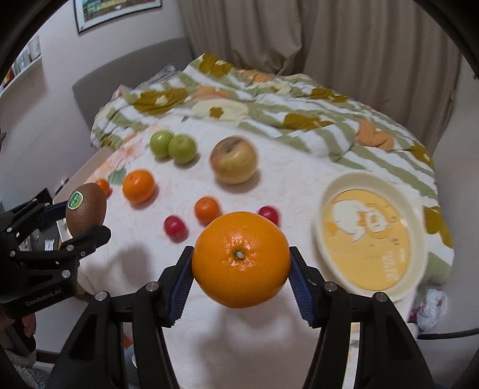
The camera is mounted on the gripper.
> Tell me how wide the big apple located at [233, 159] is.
66 millimetres
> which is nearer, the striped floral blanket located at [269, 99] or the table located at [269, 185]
the table
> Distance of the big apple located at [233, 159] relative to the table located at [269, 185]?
74 millimetres
